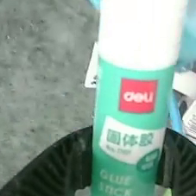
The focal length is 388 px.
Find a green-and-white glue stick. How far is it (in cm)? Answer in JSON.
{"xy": [133, 43], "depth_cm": 9.8}
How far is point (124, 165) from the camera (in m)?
0.114
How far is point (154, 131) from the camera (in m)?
0.112
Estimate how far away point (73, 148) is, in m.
0.117
